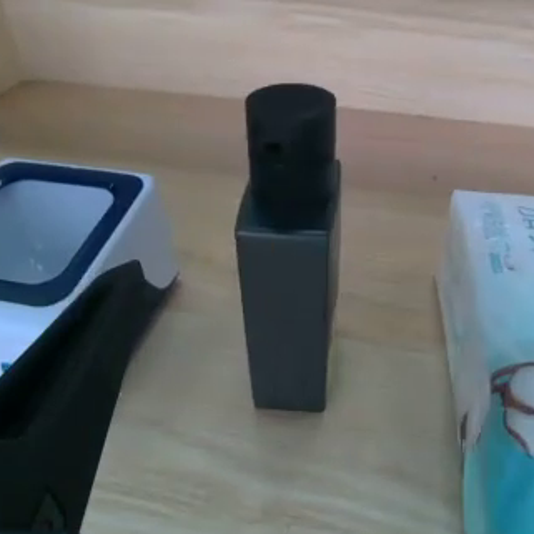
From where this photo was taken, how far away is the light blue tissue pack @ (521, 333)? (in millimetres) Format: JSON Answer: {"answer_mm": 202}
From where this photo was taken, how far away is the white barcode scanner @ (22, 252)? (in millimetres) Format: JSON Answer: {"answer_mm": 253}
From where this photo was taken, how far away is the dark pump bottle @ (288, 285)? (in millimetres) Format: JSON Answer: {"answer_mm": 191}
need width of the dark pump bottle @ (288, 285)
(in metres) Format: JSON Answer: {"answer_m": 0.033}
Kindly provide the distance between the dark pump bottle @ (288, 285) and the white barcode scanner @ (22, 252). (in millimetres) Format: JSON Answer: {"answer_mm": 143}
